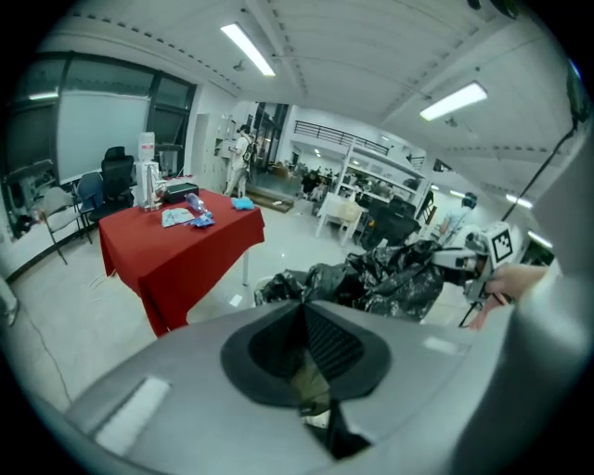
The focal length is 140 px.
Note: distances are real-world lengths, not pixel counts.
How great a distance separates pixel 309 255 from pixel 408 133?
3.853m

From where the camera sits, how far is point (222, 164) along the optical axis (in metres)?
3.007

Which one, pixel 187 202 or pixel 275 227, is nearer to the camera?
pixel 187 202

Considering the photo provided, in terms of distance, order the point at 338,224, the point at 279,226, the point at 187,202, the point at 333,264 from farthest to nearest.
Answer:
the point at 338,224 → the point at 279,226 → the point at 333,264 → the point at 187,202

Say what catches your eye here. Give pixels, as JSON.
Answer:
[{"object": "bag", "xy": [394, 276]}]

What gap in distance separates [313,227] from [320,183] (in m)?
1.574

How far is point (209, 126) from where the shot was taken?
2146 mm

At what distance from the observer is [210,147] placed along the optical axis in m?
2.427

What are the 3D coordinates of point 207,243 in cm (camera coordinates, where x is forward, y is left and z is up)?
(54.5, 39.4, -4.6)

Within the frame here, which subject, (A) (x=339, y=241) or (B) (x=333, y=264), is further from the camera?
(A) (x=339, y=241)

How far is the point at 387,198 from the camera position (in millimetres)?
2853

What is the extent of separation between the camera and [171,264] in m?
0.376

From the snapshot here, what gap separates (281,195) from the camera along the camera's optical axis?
3.682m

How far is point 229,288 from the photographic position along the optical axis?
1.182 meters

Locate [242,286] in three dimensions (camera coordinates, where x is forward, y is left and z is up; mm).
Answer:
(1256, 538, -518)

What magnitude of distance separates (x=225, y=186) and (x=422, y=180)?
512.2cm

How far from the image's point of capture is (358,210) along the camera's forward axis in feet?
7.118

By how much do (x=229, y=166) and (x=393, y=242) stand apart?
3.912 m
